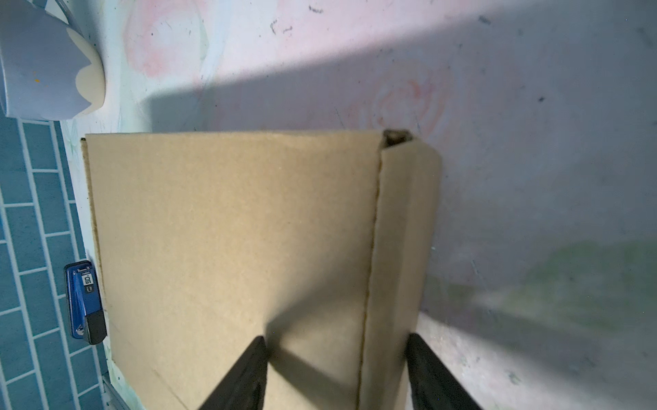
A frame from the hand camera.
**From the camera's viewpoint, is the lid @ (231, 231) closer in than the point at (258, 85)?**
Yes.

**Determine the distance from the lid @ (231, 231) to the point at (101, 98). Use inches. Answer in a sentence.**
The direct distance between the lid @ (231, 231) and the point at (101, 98) works out to 14.3 inches.

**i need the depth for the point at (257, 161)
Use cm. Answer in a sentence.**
The z-distance from the camera to the point at (257, 161) is 8.5 centimetres.

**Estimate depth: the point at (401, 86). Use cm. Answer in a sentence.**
Along the camera's viewing axis, the point at (401, 86) is 10.3 centimetres out.

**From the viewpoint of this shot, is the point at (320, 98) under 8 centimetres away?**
No.

